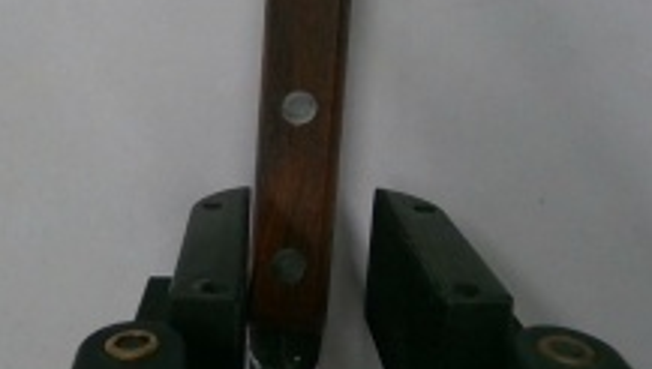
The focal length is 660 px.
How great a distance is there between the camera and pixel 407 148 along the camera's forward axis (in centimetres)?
11.9

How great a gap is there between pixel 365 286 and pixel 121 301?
48 mm

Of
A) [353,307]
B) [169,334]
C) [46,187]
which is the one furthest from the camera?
[46,187]

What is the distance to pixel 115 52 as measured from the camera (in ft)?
0.40

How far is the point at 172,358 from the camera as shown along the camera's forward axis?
0.07m

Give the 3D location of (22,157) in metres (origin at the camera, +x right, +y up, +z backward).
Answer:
(-0.058, 0.005, -0.119)

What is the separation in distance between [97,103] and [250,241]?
0.05m

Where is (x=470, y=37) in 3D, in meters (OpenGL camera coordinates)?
(0.026, 0.027, -0.123)

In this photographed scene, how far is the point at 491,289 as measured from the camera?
73 millimetres

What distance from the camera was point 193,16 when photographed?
0.403ft

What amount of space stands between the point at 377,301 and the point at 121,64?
6.8cm

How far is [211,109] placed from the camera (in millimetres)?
120

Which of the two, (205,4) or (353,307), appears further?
(205,4)

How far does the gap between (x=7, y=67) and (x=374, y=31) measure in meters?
0.07

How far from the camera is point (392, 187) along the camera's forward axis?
0.389ft

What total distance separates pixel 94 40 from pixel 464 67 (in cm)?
7.0

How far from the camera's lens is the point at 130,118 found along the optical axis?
0.393 ft

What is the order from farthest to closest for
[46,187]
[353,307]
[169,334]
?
[46,187], [353,307], [169,334]

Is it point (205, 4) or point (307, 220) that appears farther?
point (205, 4)

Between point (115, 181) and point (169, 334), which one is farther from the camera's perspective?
point (115, 181)

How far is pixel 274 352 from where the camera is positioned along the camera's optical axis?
0.09m

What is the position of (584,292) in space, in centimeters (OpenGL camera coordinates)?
(4.3, -1.8, -11.6)
